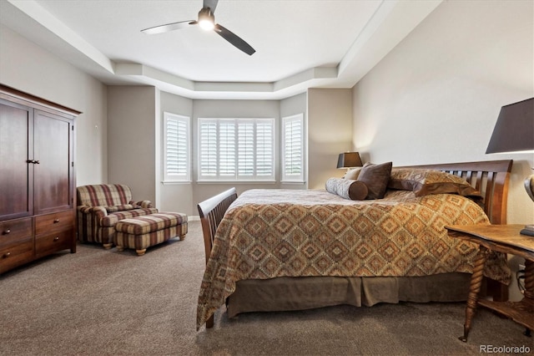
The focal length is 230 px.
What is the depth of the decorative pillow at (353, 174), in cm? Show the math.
Endpoints: (343, 178), (362, 167)
Actual span ≈ 27.1 cm
Span in the image = √((362 - 343)² + (178 - 167)²) = 22 px
Distance from the camera = focal length × actual span / span in the image = 230 × 27.1 / 22 = 283.3 cm
